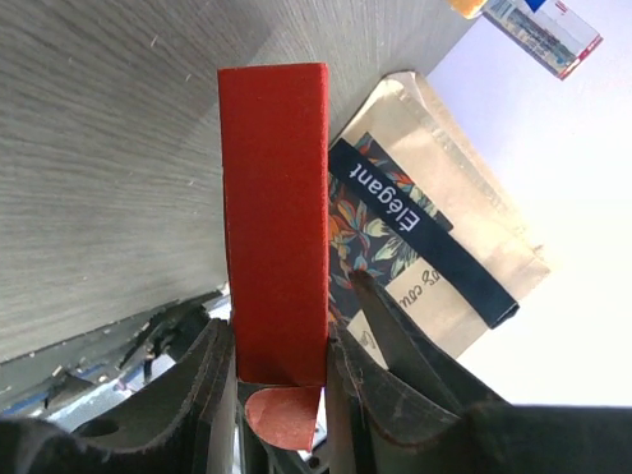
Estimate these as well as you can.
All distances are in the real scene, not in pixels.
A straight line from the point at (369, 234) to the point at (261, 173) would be 41.8 centimetres long.
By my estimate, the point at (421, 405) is 7.8 centimetres from the camera.
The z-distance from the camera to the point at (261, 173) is 11.7 centimetres.
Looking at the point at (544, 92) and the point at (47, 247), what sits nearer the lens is the point at (47, 247).
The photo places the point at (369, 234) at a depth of 52.9 centimetres.
